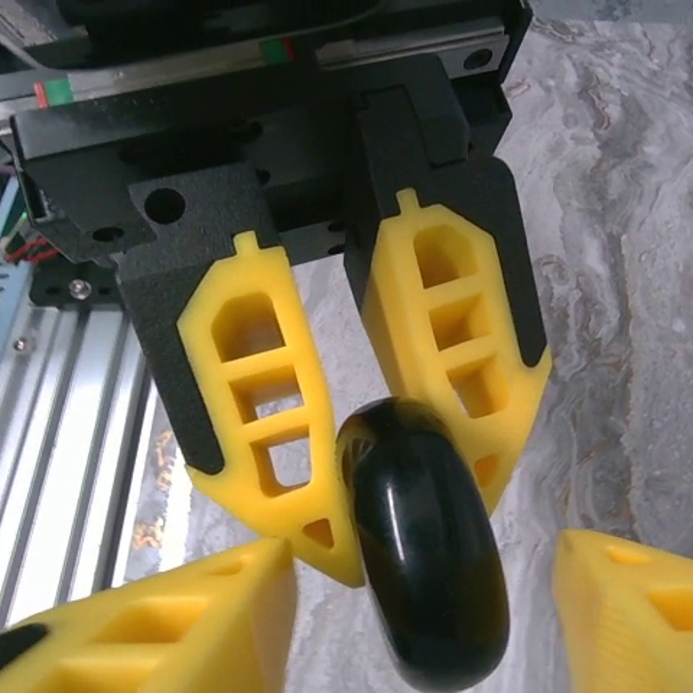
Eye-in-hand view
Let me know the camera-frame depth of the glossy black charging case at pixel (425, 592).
approx. 0.080 m

